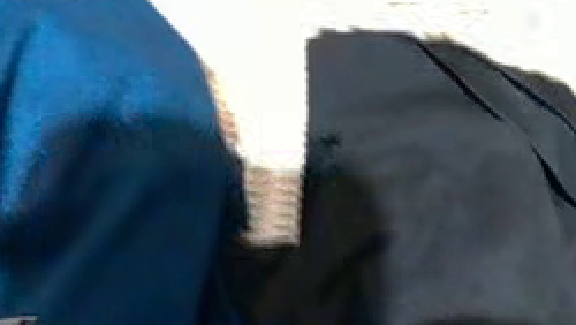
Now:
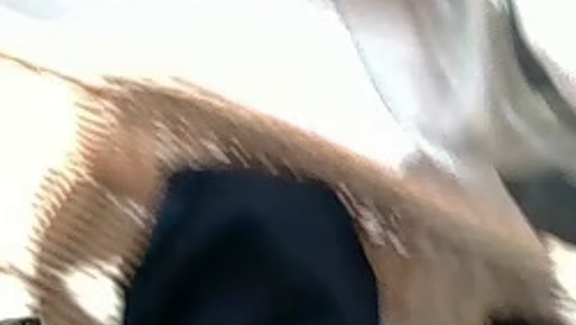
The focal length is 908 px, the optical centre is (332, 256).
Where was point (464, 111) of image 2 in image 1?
out of view
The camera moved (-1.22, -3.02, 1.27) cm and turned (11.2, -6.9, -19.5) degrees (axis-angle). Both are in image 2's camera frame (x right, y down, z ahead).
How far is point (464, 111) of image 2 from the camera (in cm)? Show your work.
In image 1: out of view, so can't triangulate
Depth: about 33.7 cm
